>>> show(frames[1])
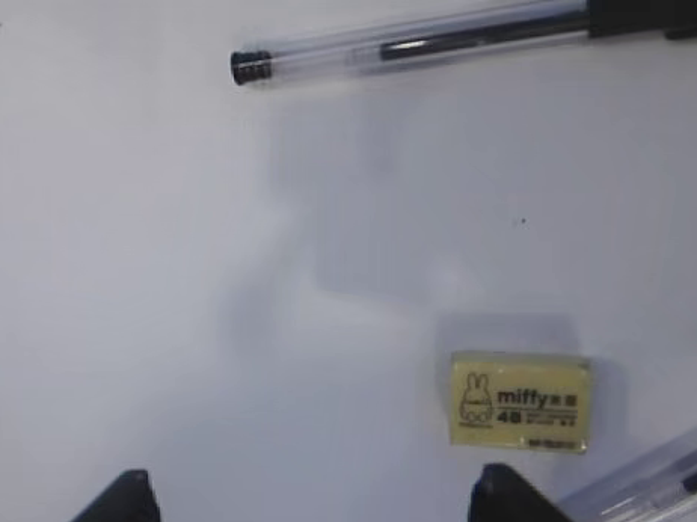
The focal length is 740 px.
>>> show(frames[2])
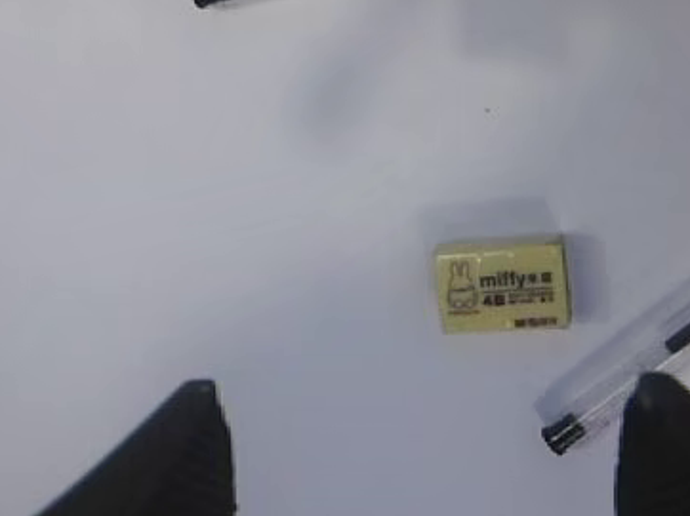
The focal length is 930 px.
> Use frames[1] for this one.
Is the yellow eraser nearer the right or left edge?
right
